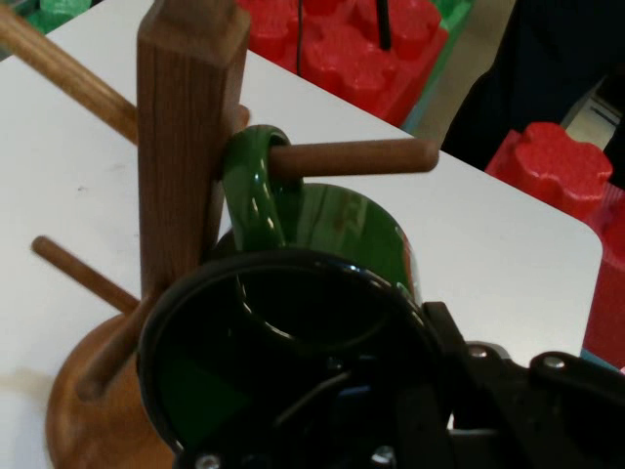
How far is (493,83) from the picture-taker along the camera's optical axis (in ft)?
3.182

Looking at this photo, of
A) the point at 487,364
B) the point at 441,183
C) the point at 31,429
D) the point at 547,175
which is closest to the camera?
the point at 487,364

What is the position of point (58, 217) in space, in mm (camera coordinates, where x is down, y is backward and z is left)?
(-13, -482, 206)

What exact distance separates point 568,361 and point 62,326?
1.237ft

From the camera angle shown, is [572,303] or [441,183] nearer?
[572,303]

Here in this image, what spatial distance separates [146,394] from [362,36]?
30.40 inches

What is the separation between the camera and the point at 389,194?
1.913 feet

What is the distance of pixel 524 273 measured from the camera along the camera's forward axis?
0.557 m

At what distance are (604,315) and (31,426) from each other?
0.681 metres

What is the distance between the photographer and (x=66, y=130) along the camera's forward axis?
54.2 centimetres

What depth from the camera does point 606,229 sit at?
2.444ft

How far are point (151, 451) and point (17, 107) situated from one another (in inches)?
13.62

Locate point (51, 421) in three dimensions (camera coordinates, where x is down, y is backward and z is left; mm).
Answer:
(119, -378, 166)

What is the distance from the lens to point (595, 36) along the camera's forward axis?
82.5 cm

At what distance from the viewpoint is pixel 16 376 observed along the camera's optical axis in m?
0.396

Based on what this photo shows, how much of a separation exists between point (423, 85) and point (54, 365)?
0.806 metres

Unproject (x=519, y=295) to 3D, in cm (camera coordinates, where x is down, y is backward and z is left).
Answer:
(5.6, -53.8, -18.6)

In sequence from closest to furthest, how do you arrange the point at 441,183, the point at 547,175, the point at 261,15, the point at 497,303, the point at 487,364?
the point at 487,364
the point at 497,303
the point at 441,183
the point at 547,175
the point at 261,15

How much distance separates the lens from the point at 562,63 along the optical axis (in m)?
0.869

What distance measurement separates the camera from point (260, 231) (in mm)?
148

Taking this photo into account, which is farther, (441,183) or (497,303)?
(441,183)

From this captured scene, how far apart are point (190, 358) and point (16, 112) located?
45.3cm

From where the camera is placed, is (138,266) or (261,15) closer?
(138,266)
